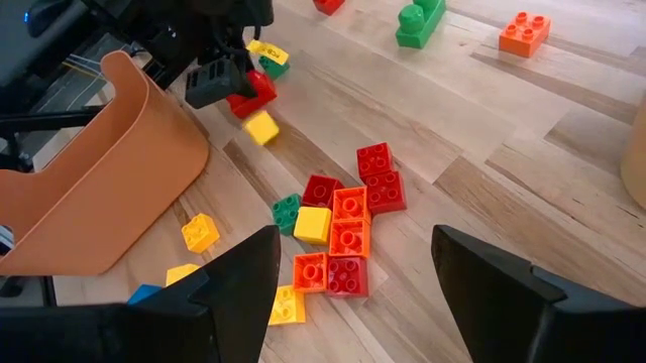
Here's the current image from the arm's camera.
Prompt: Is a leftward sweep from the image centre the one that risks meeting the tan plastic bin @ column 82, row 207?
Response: yes

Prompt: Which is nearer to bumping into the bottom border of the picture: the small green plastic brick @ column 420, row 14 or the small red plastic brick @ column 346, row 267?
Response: the small red plastic brick

